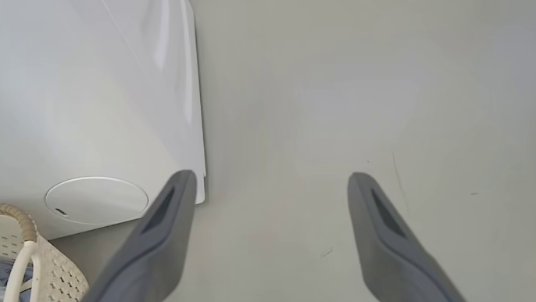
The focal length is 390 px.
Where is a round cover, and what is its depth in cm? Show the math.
Pixel: (96, 199)
Edges: (50, 211), (143, 190)
Size in pixels = sqrt((143 - 50)^2 + (211 - 190)^2) = 95 px
Real size: about 10.5 cm
Distance from the camera = focal length * real size / size in pixels = 390 * 10.5 / 95 = 43.1 cm
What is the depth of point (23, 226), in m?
0.353
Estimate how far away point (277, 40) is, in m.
0.644
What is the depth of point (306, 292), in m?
0.391
